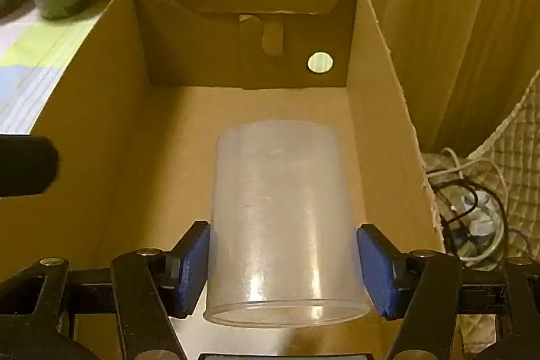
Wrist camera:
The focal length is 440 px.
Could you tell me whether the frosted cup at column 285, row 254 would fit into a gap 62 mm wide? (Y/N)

Y

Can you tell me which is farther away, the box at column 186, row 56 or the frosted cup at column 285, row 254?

box

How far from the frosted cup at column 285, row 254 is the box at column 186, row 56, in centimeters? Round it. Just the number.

34

